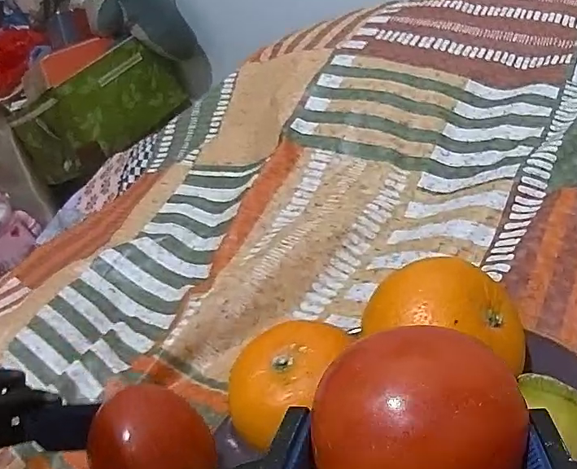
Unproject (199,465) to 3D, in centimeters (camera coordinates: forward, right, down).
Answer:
(15.0, -3.2, 7.2)

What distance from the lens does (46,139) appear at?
145.4 cm

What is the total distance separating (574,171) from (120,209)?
405 mm

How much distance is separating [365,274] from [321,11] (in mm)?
1179

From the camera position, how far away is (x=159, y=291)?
377 mm

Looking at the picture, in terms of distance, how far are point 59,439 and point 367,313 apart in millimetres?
131

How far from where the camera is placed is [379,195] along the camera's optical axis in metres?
0.34

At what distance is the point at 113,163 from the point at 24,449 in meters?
0.86

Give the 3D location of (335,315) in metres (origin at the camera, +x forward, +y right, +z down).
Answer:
(0.281, 0.026, 0.046)

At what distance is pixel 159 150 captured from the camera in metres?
0.55

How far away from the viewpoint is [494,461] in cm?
8.4

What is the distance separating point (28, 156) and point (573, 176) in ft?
5.65

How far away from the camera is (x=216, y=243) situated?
36.7 cm

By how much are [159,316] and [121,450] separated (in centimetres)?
20.8

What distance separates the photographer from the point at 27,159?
158.8 cm

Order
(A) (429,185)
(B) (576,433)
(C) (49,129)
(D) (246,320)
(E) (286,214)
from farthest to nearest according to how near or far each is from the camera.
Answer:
(C) (49,129) → (E) (286,214) → (A) (429,185) → (D) (246,320) → (B) (576,433)

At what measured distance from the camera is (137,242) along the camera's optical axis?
411 mm

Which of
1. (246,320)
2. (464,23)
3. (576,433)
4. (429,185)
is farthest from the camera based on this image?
(464,23)

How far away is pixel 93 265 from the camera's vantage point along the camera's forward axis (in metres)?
0.40

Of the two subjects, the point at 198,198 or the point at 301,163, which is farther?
the point at 198,198

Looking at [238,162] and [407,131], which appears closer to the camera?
[407,131]

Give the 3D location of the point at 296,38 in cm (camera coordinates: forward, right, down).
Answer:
(48.4, 0.0, -19.7)

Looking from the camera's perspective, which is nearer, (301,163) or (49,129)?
(301,163)
